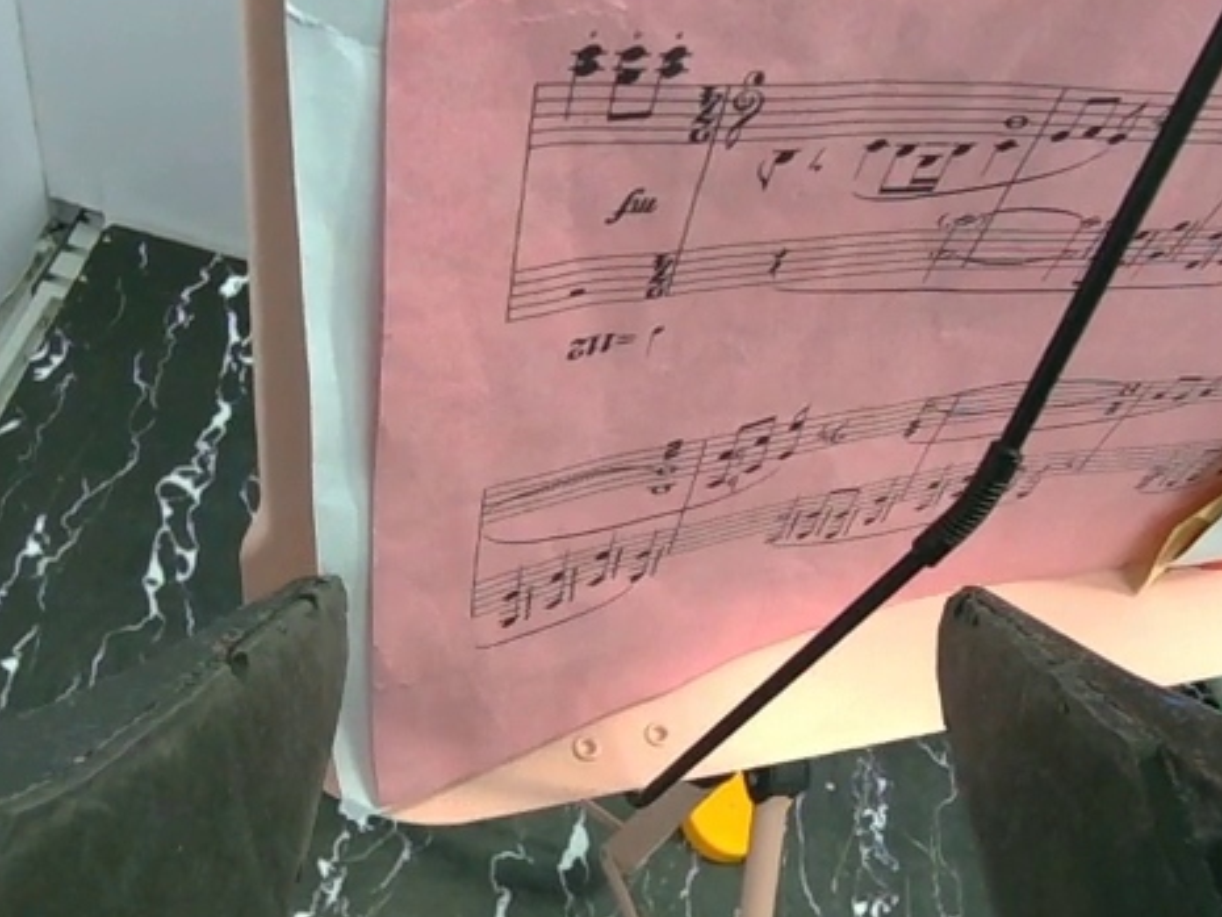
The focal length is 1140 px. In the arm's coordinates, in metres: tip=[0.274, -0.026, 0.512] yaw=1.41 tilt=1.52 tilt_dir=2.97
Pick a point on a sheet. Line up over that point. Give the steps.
Sheet: at (787, 61)
Where the gripper would land: (531, 768)
Gap right in the picture ≈ -0.005 m (measured in the arm's xy plane; from this camera angle, the point appears right of the landing spot)
Gap up in the picture ≈ 0.030 m
Picture right, in the arm's axes = (cos(yaw), sin(yaw)) = (cos(1.41), sin(1.41)) = (0.160, 0.987)
Picture up, in the arm's axes = (-sin(yaw), cos(yaw)) = (-0.987, 0.160)
Move = gap right × picture right + gap up × picture up = -0.005 × (0.160, 0.987) + 0.030 × (-0.987, 0.160) = (-0.030, 0.000) m
Target = tip + move = (0.274, -0.026) + (-0.030, 0.000) = (0.244, -0.026) m
Length of the move = √((-0.030)² + 0.000²) = 0.030 m
Lined up to begin with (within 0.02 m)? 0.030 ≥ 0.02, so no
